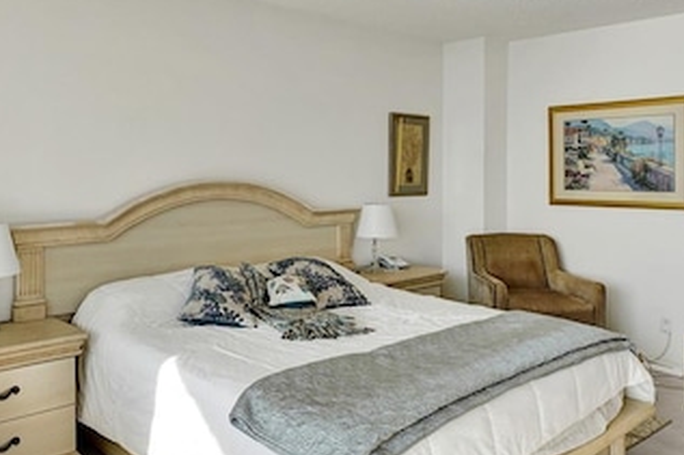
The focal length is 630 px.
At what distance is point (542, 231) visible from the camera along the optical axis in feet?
17.9

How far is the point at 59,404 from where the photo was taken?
2.74 m

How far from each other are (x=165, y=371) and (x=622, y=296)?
12.5 ft

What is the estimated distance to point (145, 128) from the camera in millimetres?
3408

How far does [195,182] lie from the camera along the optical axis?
3.68 m

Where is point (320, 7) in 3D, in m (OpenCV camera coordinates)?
(-0.16, -1.47, 4.10)

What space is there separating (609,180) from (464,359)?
3.01 metres

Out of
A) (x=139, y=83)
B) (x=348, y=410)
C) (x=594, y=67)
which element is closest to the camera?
(x=348, y=410)

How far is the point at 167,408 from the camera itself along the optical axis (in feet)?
7.93

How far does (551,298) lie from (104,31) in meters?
3.49

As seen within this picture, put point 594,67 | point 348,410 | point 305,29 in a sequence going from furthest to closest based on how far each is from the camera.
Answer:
point 594,67
point 305,29
point 348,410

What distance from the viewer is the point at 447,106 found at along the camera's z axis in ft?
17.9

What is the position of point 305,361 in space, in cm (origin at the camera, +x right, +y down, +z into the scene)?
(-16, 53, 260)

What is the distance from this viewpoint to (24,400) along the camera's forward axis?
2.62m

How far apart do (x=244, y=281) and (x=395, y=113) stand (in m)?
2.17

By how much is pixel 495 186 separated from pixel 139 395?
3674 mm

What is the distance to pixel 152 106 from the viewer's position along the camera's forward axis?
11.2 feet

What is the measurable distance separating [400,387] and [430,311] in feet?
4.15

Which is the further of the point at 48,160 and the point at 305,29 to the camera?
the point at 305,29

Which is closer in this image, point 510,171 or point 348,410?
point 348,410

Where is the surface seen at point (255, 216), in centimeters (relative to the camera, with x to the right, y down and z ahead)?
(-56, -8, 398)

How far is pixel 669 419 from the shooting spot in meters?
3.96

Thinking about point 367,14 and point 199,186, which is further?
point 367,14
